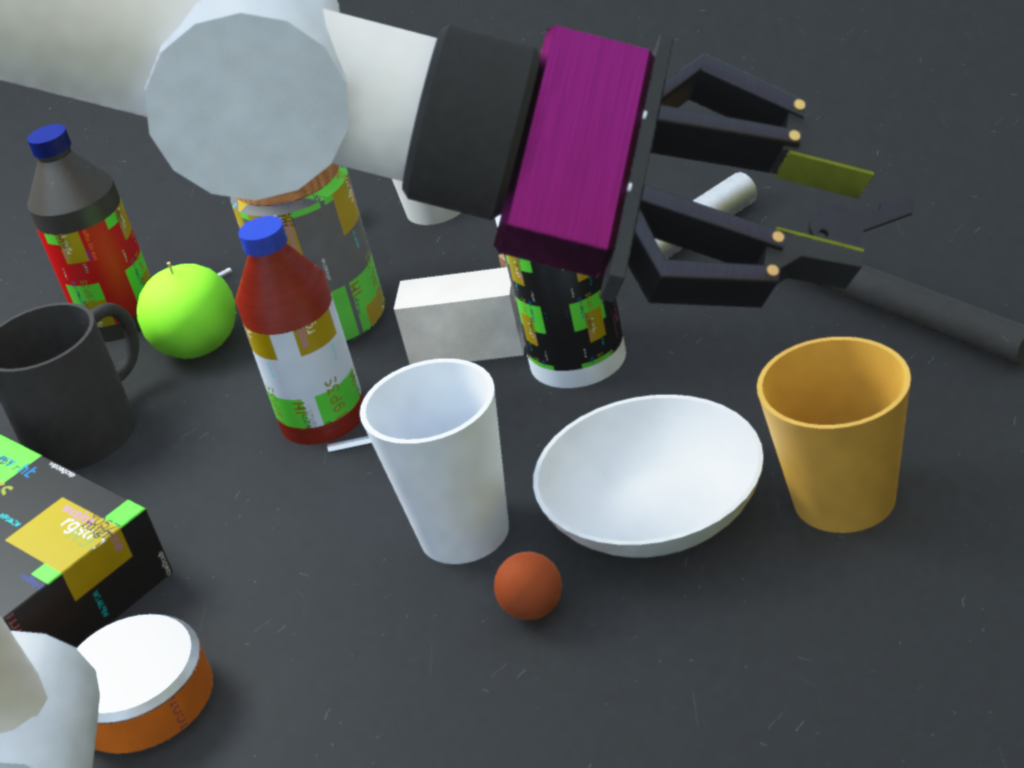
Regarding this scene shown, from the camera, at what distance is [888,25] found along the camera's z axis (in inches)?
58.55

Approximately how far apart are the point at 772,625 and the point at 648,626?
0.071 metres

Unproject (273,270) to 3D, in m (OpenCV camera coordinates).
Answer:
(-0.158, -0.075, 1.069)

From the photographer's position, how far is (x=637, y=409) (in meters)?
1.044

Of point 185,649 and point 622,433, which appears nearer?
point 185,649

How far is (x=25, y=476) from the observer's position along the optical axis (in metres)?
1.074

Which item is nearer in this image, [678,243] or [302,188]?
[678,243]

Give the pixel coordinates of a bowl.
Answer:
(649,474)

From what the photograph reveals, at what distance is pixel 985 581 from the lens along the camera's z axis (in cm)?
90.6

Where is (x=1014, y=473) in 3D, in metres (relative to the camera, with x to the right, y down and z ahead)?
(0.303, 0.054, 0.973)

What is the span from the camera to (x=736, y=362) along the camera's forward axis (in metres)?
1.117

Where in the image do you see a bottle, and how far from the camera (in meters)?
[296,337], 1.084 meters

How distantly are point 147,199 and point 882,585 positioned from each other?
84.7 centimetres

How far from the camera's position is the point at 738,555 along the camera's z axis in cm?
96.2

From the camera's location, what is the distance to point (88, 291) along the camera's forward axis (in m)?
1.276

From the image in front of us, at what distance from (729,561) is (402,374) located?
229mm

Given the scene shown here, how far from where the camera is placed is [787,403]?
973mm

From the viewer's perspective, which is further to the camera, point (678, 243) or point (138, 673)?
point (138, 673)

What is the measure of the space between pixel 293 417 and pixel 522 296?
0.182 metres
